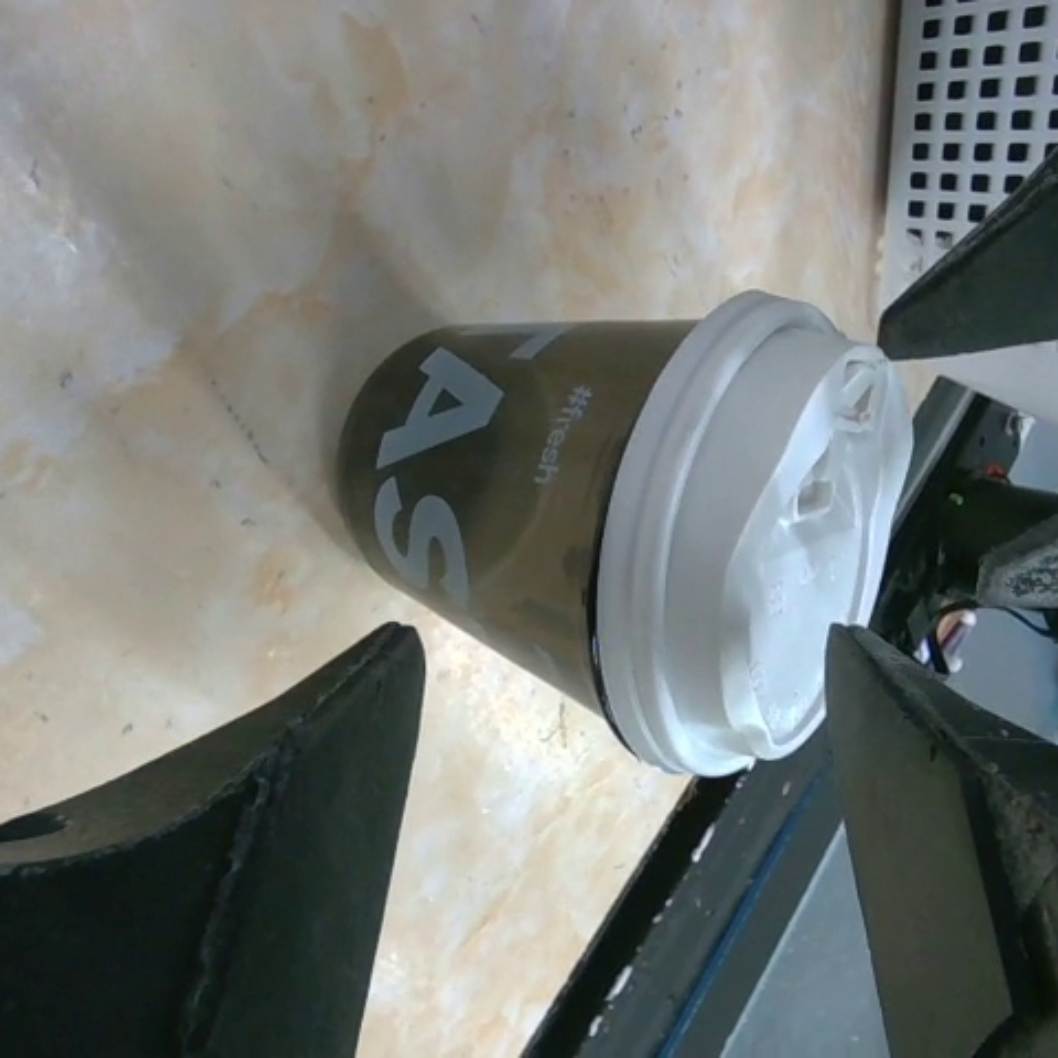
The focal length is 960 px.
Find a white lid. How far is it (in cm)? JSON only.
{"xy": [759, 483], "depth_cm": 14.4}
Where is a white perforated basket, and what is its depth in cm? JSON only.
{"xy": [1012, 65], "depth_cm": 32.2}
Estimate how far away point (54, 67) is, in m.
0.157
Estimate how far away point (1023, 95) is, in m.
0.328
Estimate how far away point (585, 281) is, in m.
0.268
